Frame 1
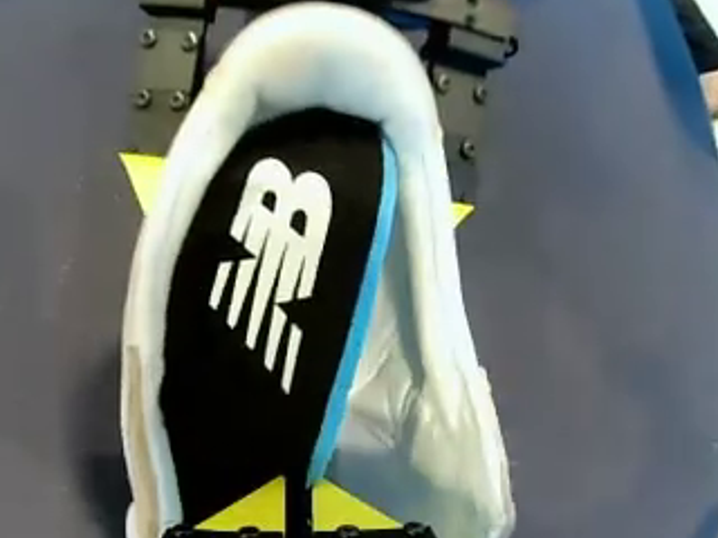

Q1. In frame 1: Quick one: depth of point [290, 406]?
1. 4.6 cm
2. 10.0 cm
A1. 2. 10.0 cm

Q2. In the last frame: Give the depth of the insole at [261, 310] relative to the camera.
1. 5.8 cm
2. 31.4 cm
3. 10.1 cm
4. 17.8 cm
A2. 3. 10.1 cm

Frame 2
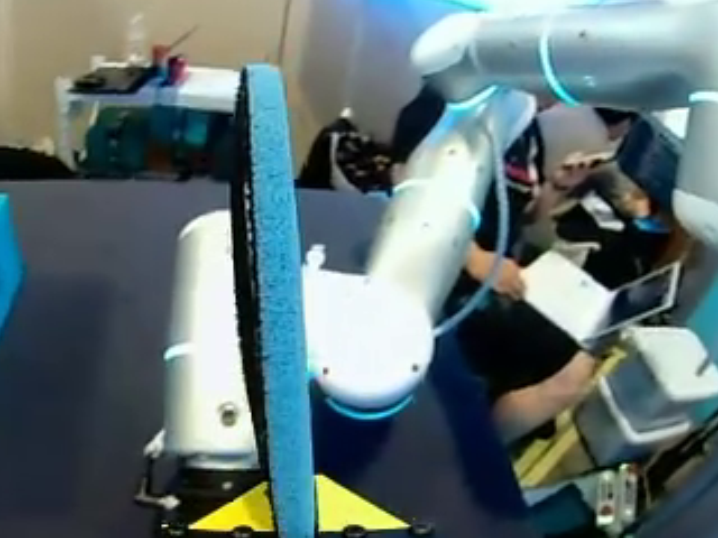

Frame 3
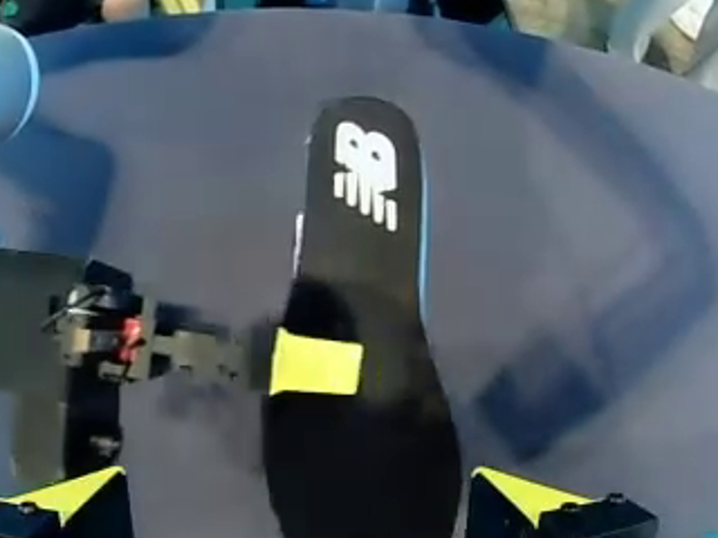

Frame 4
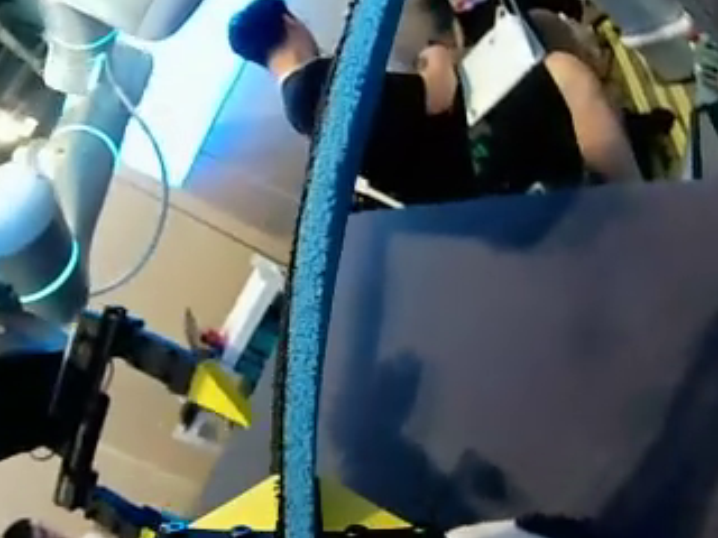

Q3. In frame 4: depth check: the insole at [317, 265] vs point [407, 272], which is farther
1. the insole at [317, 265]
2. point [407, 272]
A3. 2. point [407, 272]

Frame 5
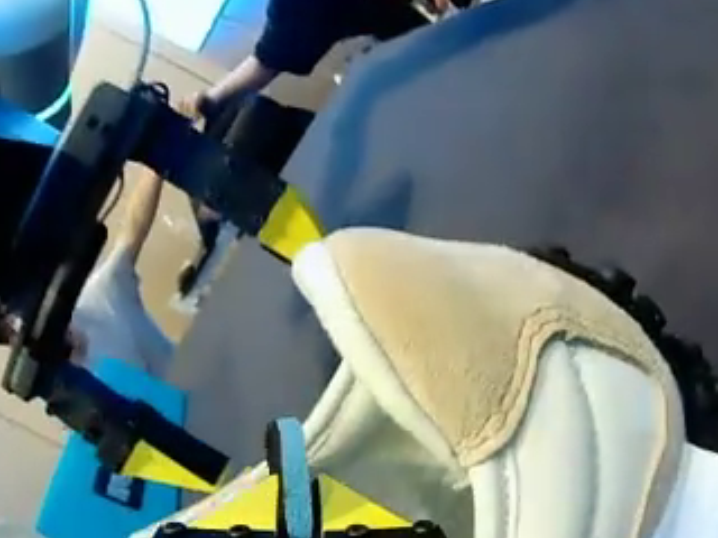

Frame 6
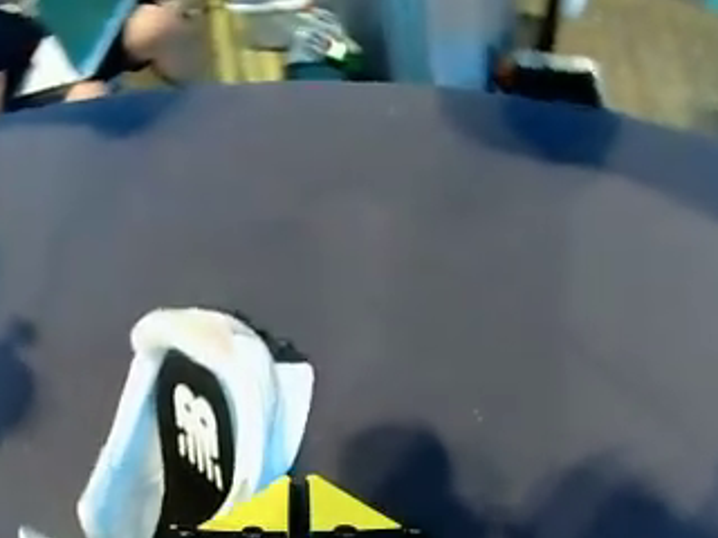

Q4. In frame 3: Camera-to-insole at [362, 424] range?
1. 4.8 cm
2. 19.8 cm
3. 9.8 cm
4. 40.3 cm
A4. 2. 19.8 cm

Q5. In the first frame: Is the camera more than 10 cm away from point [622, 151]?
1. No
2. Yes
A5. 2. Yes

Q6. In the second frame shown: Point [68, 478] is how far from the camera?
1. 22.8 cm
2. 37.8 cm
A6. 2. 37.8 cm

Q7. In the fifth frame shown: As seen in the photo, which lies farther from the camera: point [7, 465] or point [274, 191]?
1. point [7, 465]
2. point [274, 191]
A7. 1. point [7, 465]

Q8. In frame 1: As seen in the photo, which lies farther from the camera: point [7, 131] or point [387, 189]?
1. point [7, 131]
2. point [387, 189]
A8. 1. point [7, 131]

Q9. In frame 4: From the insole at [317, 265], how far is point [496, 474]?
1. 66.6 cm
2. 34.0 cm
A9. 2. 34.0 cm

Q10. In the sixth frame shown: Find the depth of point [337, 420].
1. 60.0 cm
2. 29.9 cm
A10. 2. 29.9 cm

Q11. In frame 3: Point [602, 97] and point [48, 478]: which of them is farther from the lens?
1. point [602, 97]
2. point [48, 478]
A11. 1. point [602, 97]

